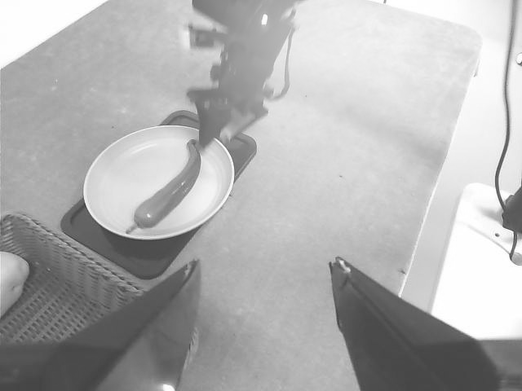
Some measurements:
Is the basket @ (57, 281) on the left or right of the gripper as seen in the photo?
Left
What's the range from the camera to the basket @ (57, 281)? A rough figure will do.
44 cm
